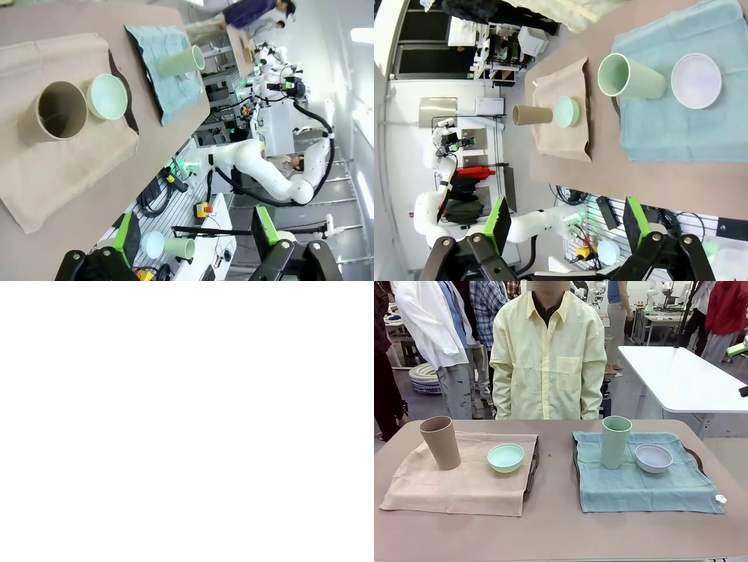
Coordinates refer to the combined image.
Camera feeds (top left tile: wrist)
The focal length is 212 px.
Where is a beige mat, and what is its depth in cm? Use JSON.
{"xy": [53, 176], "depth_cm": 37.3}
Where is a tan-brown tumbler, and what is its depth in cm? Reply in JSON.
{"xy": [53, 116], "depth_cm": 32.7}
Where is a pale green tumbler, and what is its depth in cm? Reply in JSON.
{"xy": [180, 61], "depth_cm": 67.9}
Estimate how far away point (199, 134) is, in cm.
308.7
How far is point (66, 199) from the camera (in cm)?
38.2
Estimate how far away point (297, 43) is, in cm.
428.9
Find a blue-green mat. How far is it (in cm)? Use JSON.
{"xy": [166, 77], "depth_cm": 76.5}
